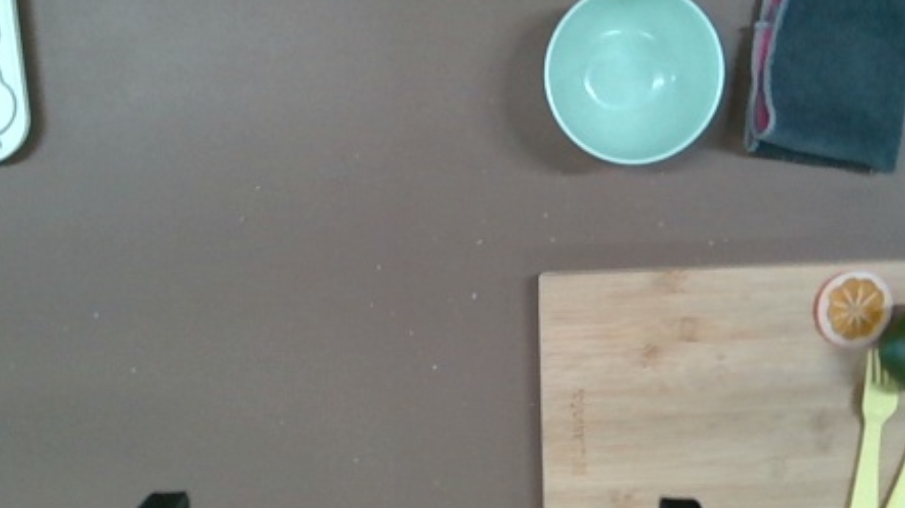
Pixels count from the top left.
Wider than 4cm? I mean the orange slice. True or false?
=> true
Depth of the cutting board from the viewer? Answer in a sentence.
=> The distance between the camera and the cutting board comes out to 59.1cm.
